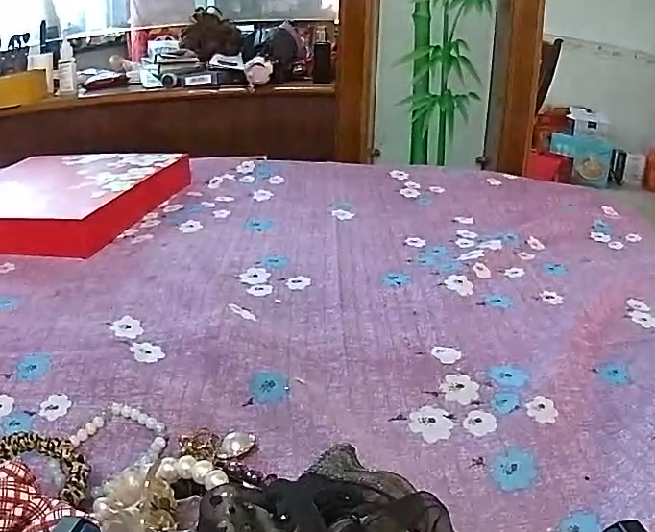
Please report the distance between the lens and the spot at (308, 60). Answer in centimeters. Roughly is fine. Approximately 89 cm.
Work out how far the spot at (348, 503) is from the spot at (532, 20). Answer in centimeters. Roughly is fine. Around 83 cm, point to point.
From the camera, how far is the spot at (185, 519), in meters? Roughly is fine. Looks like 0.21 m.
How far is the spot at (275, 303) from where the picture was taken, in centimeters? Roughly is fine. Close to 40 cm.
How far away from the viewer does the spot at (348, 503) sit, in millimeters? I'd say 135 mm.
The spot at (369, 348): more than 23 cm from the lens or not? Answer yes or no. Yes
